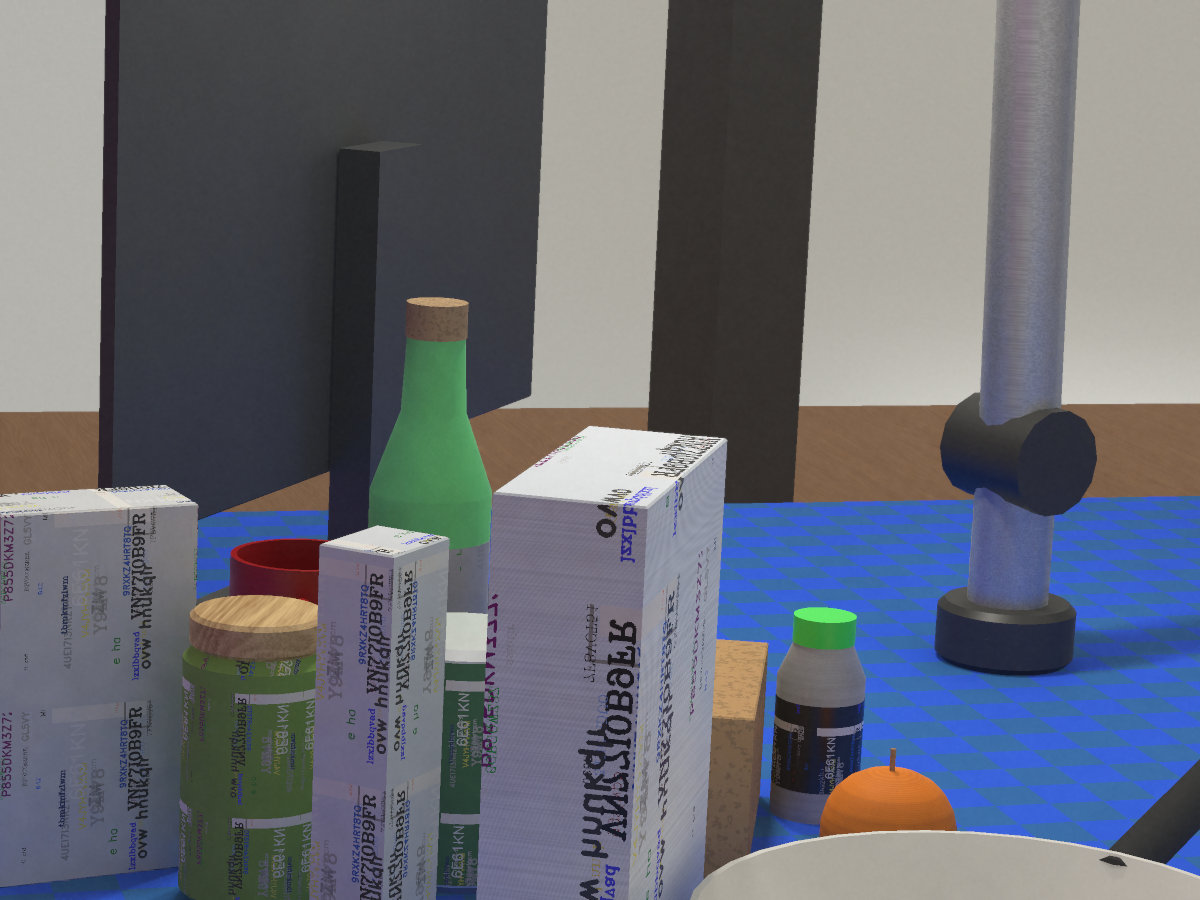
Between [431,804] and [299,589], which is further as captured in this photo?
[299,589]

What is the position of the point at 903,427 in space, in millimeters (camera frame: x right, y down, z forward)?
(583, -43, 6053)

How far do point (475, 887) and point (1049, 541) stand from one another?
0.540 metres

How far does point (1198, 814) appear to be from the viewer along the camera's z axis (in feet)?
4.521

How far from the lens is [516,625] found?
1.179 metres

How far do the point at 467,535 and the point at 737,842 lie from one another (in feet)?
0.723

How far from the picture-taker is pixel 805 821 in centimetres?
149.9

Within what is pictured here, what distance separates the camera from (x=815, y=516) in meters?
2.177

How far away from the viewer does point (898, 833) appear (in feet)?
4.415

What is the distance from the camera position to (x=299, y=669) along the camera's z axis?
1319 mm

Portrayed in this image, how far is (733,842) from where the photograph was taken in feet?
4.601

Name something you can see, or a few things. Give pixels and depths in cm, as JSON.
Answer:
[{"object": "jar", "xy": [247, 749], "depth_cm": 131.6}]

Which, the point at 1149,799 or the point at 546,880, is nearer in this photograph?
the point at 546,880

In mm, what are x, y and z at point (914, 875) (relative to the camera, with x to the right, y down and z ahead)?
(134, 181, 1341)

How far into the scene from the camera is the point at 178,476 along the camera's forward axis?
1612mm

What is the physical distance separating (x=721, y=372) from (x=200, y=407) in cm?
262.1

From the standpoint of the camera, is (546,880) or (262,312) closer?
(546,880)

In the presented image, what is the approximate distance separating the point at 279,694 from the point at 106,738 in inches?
3.89
